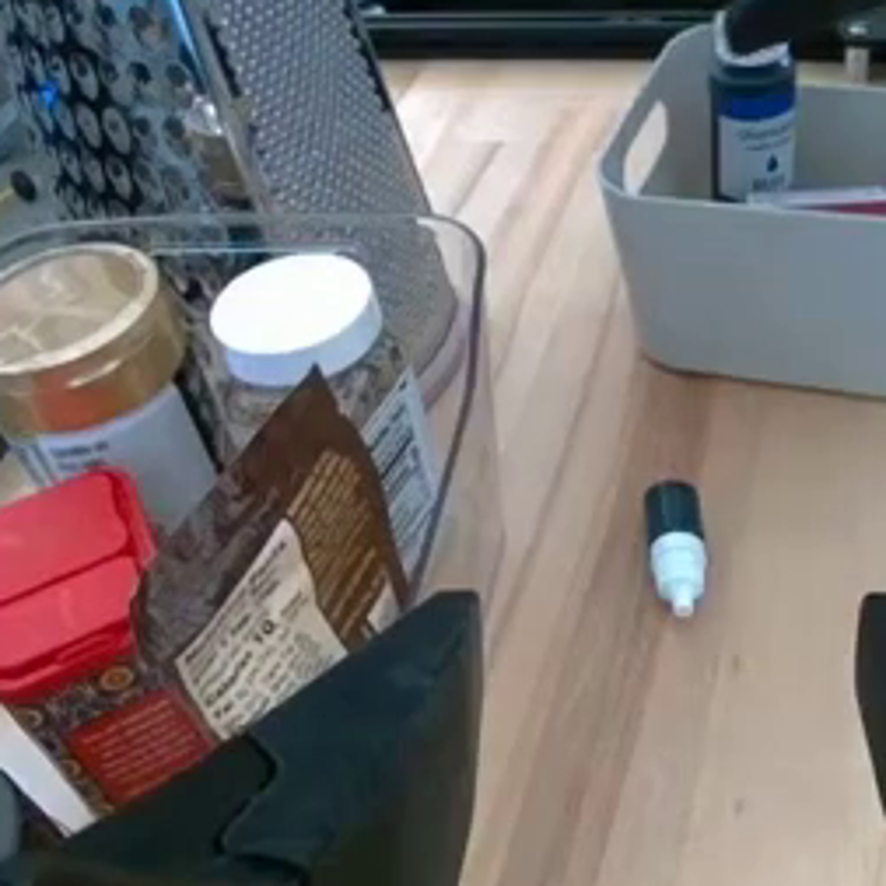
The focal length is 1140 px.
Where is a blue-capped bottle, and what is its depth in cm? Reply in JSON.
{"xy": [761, 92], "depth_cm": 43.8}
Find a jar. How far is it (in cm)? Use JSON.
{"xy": [68, 341], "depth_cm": 30.2}
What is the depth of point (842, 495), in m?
0.385
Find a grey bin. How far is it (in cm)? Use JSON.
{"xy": [880, 306], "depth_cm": 37.5}
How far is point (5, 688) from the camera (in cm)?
26.0
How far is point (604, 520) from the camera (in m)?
0.389
